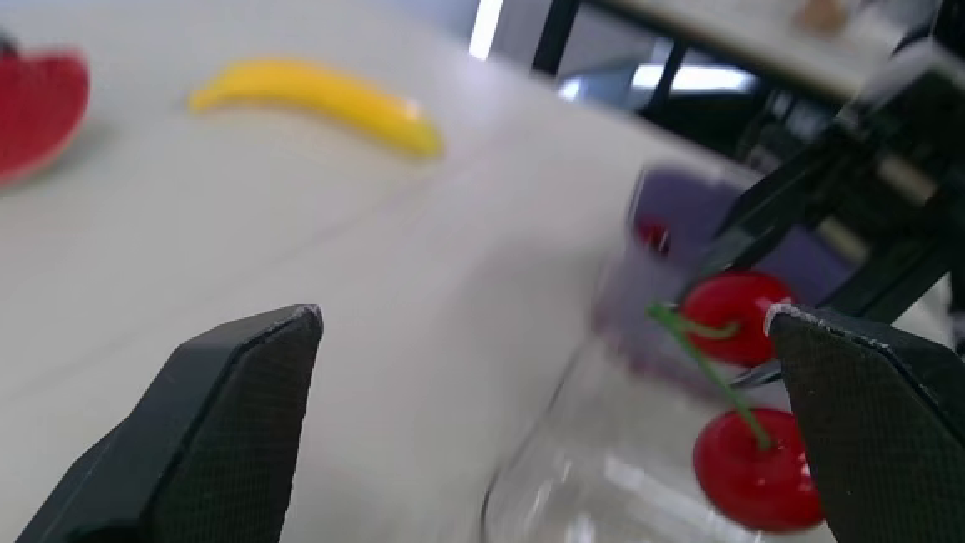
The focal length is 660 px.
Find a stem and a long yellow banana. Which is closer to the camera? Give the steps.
Stem: pixel (656, 311), depth ~ 17.0 cm
Long yellow banana: pixel (393, 119), depth ~ 50.9 cm
Compare the depths: 17.0 < 50.9
Closer: stem
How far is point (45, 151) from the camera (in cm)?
36.9
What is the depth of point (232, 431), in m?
0.069
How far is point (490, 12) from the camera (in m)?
1.323
